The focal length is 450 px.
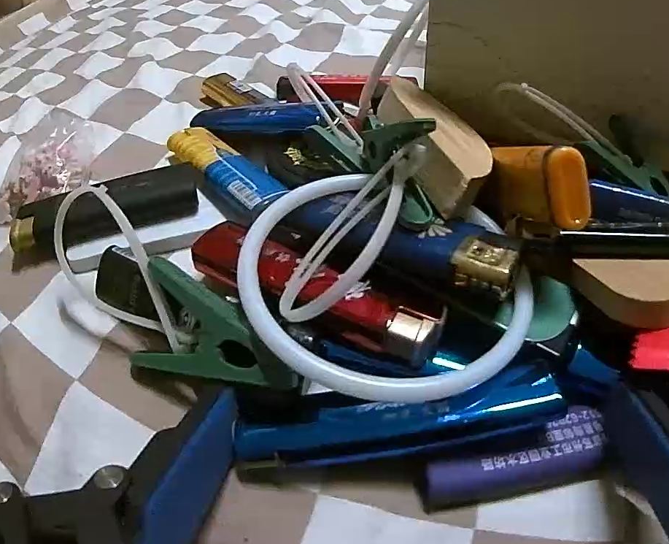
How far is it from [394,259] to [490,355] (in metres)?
0.039

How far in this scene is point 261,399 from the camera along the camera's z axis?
4.26 inches

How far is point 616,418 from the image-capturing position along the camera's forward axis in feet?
0.300

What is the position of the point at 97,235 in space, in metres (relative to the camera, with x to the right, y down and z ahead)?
(-0.092, -0.013, 0.155)

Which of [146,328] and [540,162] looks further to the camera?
[146,328]

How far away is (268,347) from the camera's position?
0.105 meters

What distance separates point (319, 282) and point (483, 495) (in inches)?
2.75

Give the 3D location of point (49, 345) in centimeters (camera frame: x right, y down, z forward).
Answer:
(-9.6, 2.4, 12.6)

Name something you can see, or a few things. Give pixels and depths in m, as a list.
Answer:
- blue lighter (399, 424): 0.099 m

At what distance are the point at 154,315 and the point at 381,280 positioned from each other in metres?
0.068

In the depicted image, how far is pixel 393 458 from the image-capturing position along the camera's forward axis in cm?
10.7

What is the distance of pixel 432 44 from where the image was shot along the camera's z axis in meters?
0.166

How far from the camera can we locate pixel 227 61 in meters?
0.280

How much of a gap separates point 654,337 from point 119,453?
0.143m

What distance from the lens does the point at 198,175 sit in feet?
0.569

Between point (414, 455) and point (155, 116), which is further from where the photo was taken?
point (155, 116)

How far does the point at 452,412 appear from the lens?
9.8 cm

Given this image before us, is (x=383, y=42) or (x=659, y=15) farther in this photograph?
(x=383, y=42)
